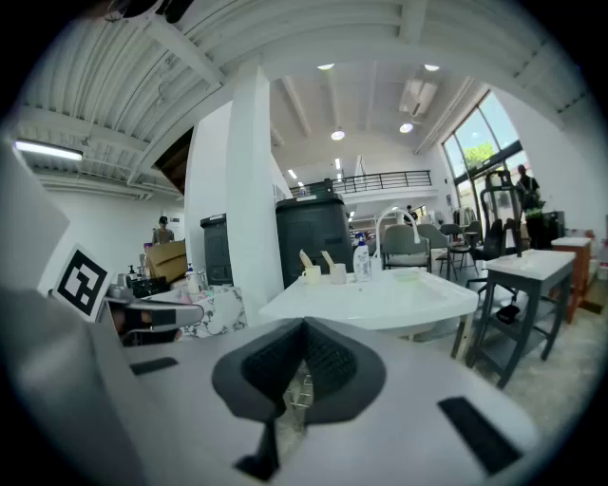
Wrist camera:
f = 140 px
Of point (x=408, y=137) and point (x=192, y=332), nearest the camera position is point (x=192, y=332).
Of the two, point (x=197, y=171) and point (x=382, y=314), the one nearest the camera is point (x=382, y=314).
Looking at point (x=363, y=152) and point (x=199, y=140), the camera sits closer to point (x=199, y=140).
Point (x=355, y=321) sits 35 cm from the camera.
